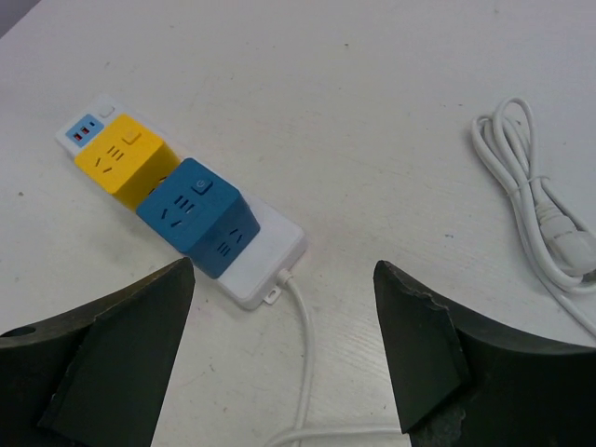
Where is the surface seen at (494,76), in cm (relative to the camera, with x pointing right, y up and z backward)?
(20.4, 15.9, -37.6)

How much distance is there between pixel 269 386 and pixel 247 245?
0.370ft

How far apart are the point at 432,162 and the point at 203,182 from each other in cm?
21.4

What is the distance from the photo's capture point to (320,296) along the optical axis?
12.07 inches

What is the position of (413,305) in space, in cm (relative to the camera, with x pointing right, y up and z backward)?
(3.2, -2.1, -10.1)

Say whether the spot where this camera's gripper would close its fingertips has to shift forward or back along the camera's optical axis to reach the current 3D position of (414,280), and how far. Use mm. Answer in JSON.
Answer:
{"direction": "back", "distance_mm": 28}

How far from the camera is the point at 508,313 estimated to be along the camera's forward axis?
0.279m

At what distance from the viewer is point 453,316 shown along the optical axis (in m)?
0.089

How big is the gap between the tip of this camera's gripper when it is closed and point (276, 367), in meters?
0.167

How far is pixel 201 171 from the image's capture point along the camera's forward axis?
0.878 ft

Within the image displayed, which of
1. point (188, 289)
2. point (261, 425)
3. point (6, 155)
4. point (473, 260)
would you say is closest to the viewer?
point (188, 289)

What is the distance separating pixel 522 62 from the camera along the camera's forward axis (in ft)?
1.242

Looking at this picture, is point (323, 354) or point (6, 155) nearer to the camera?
point (323, 354)

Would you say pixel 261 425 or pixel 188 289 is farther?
pixel 261 425

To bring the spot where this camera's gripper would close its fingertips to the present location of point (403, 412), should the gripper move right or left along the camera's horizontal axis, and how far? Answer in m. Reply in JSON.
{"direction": "right", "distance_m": 0.038}

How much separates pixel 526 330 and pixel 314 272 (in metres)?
0.169

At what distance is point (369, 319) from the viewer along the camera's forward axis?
293mm

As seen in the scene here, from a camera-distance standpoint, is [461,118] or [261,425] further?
[461,118]

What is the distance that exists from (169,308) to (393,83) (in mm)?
358

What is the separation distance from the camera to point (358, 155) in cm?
36.0

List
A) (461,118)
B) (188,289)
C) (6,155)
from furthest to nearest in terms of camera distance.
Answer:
(6,155) > (461,118) > (188,289)

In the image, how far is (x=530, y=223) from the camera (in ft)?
0.916

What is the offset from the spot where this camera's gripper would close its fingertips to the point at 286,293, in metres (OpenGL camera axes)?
(-0.004, -0.039, -0.163)

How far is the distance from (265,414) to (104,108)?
35.2 cm

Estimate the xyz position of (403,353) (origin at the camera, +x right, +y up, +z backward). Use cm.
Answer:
(3.2, -3.7, -10.9)

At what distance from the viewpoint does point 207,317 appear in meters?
0.314

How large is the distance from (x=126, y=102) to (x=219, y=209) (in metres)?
0.284
